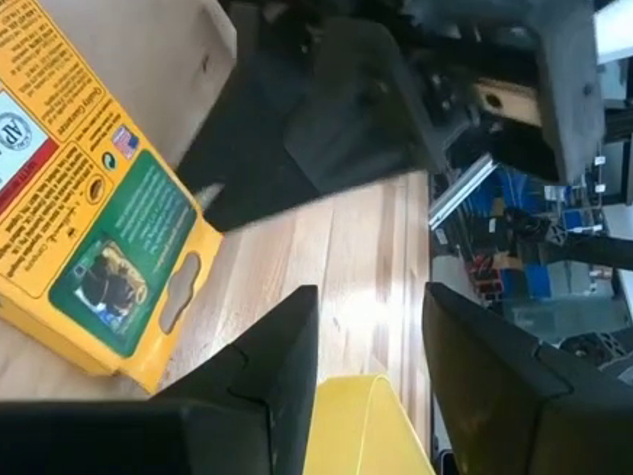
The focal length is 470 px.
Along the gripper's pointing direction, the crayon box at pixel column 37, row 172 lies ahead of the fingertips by 2.3 cm.
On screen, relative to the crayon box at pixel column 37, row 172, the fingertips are lower.
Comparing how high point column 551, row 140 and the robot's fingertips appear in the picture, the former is higher.
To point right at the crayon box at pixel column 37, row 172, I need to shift 8.8 cm to the left and 2.5 cm up.
